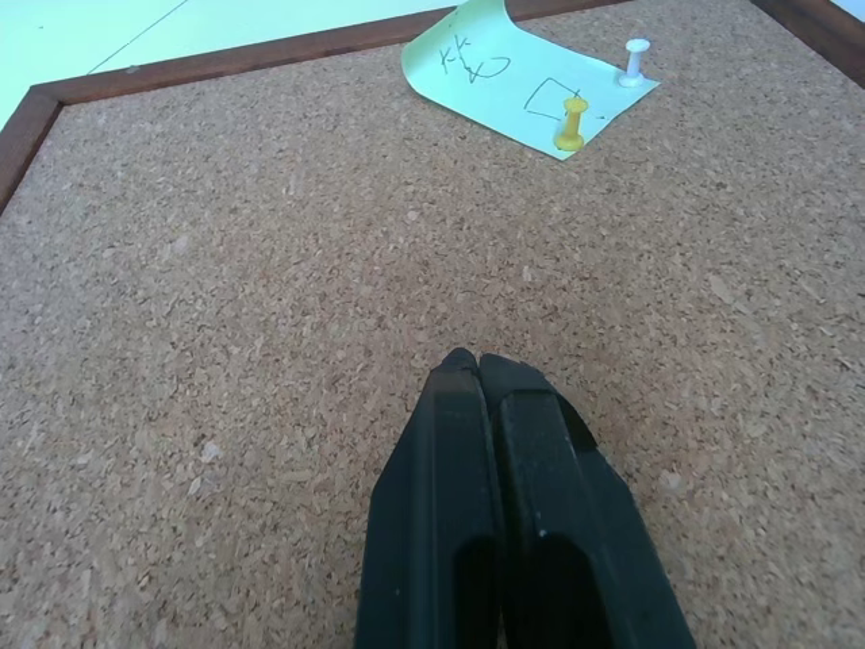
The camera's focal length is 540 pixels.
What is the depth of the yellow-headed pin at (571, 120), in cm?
14.0
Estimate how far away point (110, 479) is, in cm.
10.4
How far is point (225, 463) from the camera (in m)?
0.103
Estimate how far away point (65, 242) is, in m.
0.152
